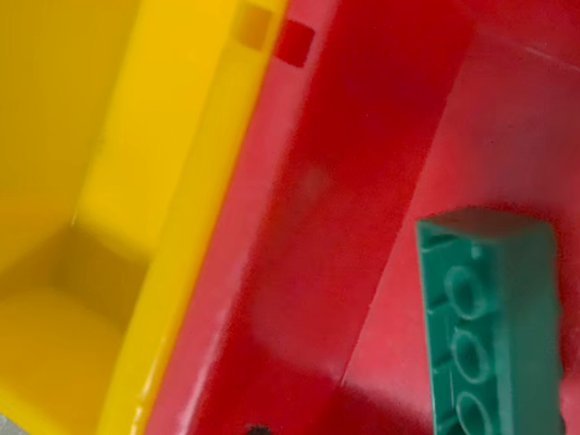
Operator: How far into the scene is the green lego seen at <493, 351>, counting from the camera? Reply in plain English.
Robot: Estimated at 121 mm.
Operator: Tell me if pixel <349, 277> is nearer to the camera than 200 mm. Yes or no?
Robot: yes
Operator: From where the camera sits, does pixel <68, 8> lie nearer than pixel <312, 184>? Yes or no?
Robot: no
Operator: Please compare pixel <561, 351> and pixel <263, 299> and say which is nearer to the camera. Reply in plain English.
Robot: Pixel <263, 299>, I think.
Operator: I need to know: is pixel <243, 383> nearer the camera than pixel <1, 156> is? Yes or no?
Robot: yes
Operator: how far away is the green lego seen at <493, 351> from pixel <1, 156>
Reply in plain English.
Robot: Around 168 mm.
